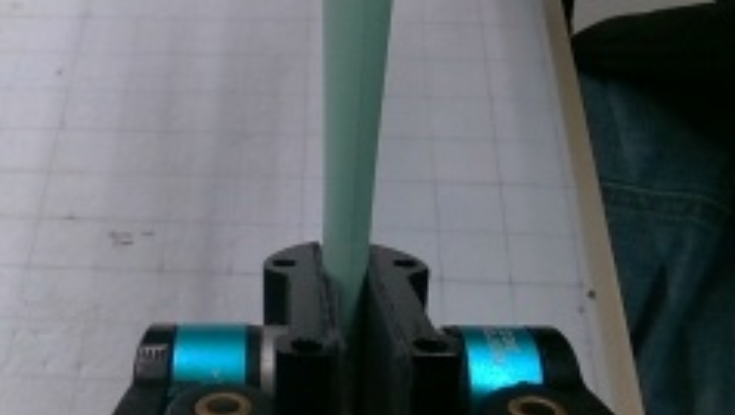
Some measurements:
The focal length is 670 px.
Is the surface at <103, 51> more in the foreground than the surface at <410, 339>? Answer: Nope
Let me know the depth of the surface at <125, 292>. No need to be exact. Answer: 22 cm
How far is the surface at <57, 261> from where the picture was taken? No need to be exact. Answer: 22 cm
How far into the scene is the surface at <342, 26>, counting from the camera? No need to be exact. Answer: 9 cm
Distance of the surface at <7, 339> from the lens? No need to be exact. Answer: 20 cm
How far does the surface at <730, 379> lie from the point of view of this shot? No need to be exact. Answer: 30 cm
